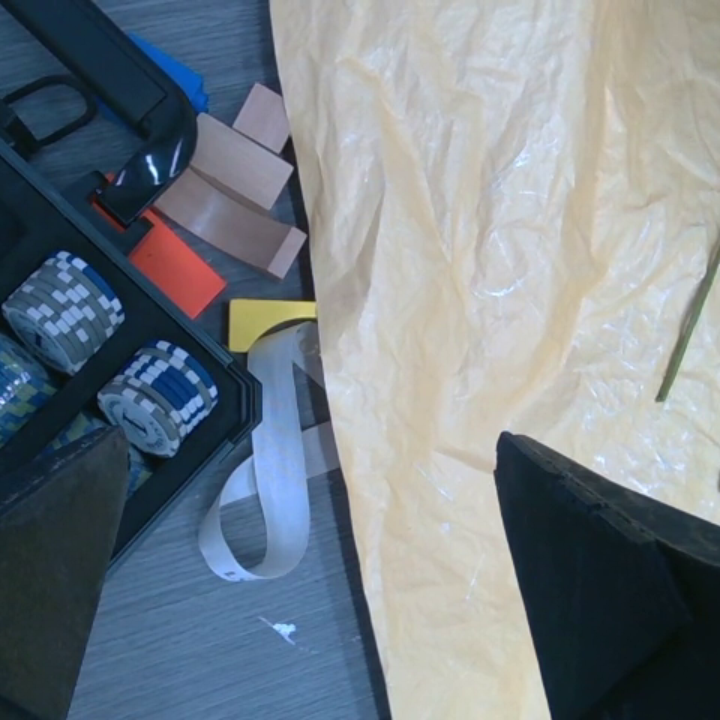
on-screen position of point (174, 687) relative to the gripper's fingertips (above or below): below
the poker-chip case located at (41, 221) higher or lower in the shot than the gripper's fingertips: higher
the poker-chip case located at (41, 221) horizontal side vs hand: left
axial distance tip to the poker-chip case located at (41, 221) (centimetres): 13.0
